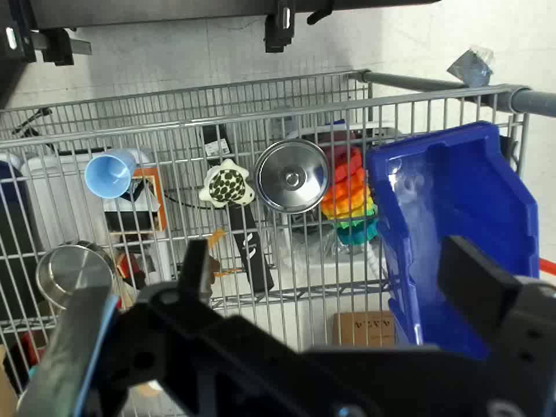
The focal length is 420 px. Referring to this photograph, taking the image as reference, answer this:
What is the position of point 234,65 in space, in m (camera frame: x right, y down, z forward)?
(-0.123, -0.406, 1.203)

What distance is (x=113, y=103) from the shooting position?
119.4cm

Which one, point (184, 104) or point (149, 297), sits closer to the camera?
point (149, 297)

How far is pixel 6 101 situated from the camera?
1161 millimetres

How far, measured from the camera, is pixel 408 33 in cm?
119.2

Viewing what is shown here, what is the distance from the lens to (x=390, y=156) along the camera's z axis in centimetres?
47.3

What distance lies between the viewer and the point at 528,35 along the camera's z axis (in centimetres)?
123.5

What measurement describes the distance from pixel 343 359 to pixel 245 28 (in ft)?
3.959

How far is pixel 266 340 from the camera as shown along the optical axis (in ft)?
0.291

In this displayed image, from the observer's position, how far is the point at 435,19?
118.8cm

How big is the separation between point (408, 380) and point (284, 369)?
27 millimetres

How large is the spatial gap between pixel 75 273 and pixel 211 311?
20.90 inches

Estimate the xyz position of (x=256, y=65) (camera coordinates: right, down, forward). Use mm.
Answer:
(-62, -406, 1202)

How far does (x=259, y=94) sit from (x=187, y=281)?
1145 mm

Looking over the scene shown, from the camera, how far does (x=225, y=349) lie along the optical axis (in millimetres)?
85

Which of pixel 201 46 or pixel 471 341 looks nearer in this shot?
pixel 471 341

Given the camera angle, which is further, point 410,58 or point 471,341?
point 410,58

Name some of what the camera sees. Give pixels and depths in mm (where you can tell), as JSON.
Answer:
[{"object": "long blue plastic bin", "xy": [449, 203], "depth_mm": 562}, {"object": "round shiny silver lid", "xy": [292, 177], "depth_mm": 533}, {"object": "small shallow round steel pan", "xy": [75, 271], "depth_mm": 561}, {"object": "silver wire shelf", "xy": [180, 124]}]
